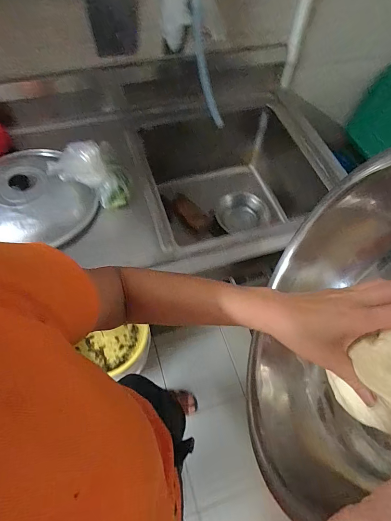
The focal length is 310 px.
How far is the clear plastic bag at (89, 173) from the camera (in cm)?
75.6
